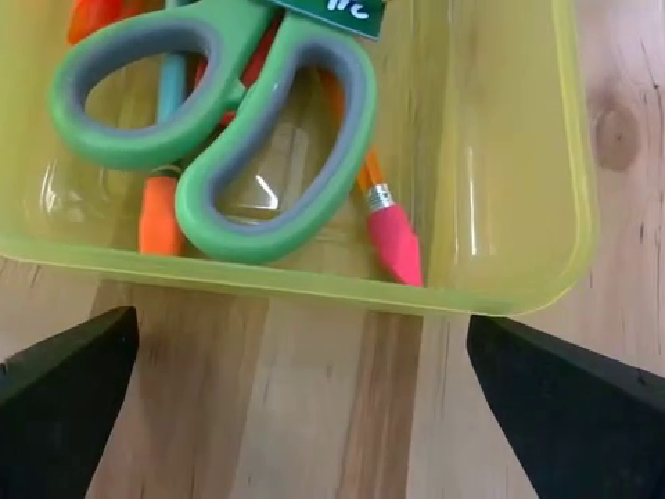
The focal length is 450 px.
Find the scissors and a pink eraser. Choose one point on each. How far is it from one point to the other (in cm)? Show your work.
Scissors: at (215, 28), depth: about 12.2 cm
Pink eraser: at (394, 237), depth: about 12.7 cm
Gap in the image plane: about 7.6 cm
Depth gap = 12.7 - 12.2 = 0.5 cm
Distance = sqrt(gap in the image plane^2 + depth gap^2) = sqrt(7.6^2 + 0.5^2) = 7.6 cm
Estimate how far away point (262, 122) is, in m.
0.116
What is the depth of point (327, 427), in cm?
11.7
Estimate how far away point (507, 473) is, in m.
0.122
